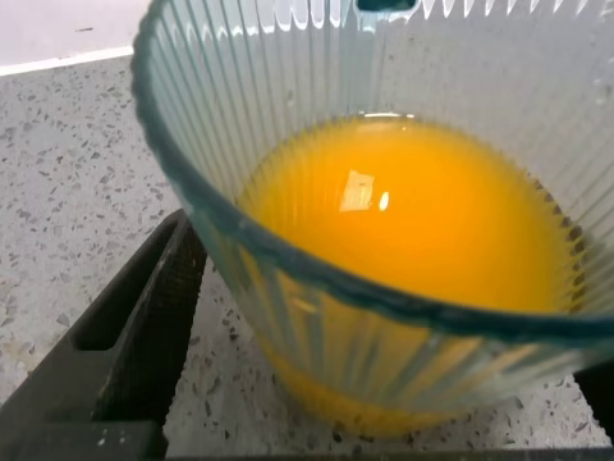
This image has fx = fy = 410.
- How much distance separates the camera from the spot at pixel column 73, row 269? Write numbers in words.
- Six inches
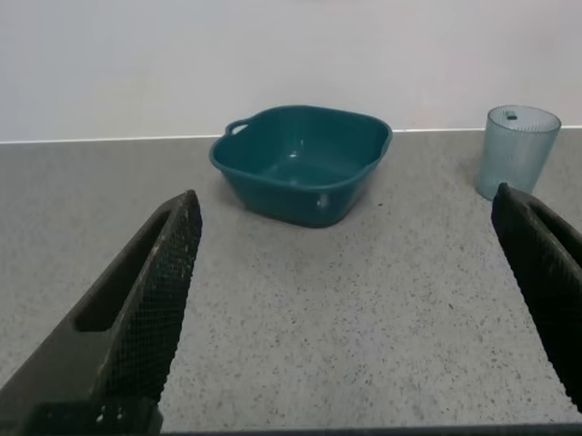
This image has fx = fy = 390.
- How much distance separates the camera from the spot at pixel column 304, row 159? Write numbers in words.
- Twenty-four inches
